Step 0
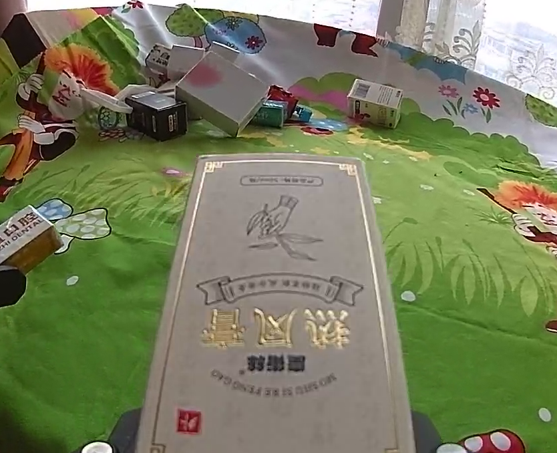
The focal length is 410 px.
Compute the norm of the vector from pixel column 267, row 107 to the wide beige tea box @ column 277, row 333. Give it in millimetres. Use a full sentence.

The direct distance between pixel column 267, row 107 and the wide beige tea box @ column 277, row 333 works out to 441 millimetres.

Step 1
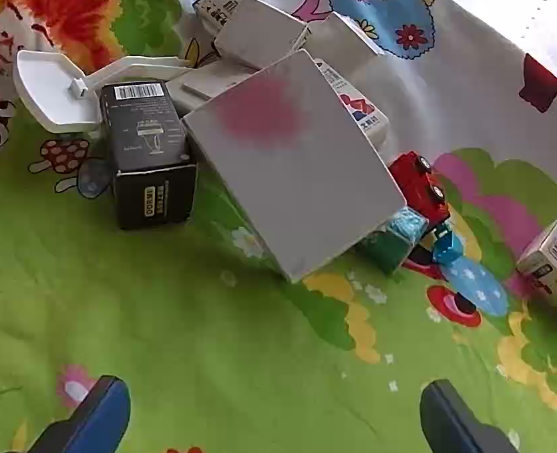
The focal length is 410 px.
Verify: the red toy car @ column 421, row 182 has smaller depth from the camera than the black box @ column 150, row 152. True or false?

False

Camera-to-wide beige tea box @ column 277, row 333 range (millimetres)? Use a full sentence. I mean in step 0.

The picture puts the wide beige tea box @ column 277, row 333 at a depth of 83 millimetres.

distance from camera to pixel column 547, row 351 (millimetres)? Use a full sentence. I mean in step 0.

Pixel column 547, row 351 is at a depth of 231 millimetres.

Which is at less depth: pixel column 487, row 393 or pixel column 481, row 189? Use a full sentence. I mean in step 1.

Between pixel column 487, row 393 and pixel column 481, row 189, the one more in the foreground is pixel column 487, row 393.

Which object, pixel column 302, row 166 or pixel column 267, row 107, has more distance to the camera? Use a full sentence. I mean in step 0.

Between pixel column 302, row 166 and pixel column 267, row 107, the object deeper in the scene is pixel column 267, row 107.

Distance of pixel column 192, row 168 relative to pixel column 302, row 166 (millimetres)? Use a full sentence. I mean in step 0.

The actual distance between pixel column 302, row 166 and pixel column 192, row 168 is close to 298 millimetres.

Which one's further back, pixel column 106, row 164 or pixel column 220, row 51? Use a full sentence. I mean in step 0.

Looking at pixel column 106, row 164 and pixel column 220, row 51, the one further back is pixel column 220, row 51.

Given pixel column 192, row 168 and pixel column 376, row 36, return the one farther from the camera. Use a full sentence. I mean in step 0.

Of pixel column 192, row 168 and pixel column 376, row 36, the one sitting further away is pixel column 376, row 36.

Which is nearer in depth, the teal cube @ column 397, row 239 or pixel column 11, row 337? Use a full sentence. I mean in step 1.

Between the teal cube @ column 397, row 239 and pixel column 11, row 337, the lens is nearest to pixel column 11, row 337.

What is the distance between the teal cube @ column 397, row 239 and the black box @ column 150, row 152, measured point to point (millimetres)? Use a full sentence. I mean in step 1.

A string stretched from the teal cube @ column 397, row 239 to the black box @ column 150, row 152 would measure 132 millimetres.

